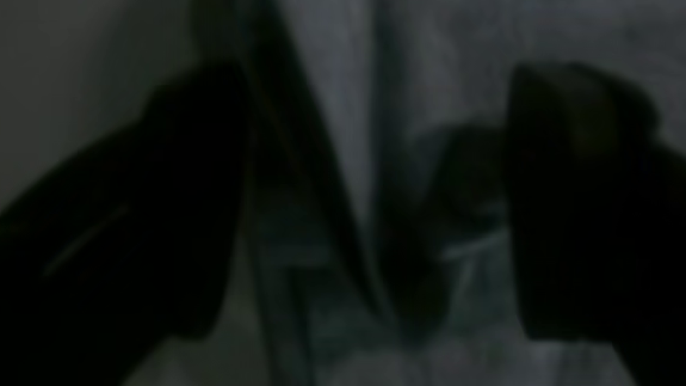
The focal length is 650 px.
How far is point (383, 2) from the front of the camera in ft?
0.415

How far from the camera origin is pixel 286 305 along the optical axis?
13.8cm

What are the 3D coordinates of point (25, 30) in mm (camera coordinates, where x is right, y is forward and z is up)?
(-64, 134, 33)

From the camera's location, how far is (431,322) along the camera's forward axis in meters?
0.140

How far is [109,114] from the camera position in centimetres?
13.7

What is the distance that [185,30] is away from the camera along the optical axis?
0.138m

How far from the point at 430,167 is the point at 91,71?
0.237ft

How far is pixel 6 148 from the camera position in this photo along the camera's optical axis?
0.135 m

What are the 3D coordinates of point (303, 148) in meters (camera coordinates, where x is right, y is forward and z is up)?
(-0.007, 0.127, 0.009)

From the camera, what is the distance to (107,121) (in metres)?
0.137

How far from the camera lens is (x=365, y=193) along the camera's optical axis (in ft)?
0.417

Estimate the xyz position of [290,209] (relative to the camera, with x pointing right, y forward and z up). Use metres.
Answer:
(-0.010, 0.133, -0.003)

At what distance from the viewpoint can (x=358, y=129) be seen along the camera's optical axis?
0.125 metres
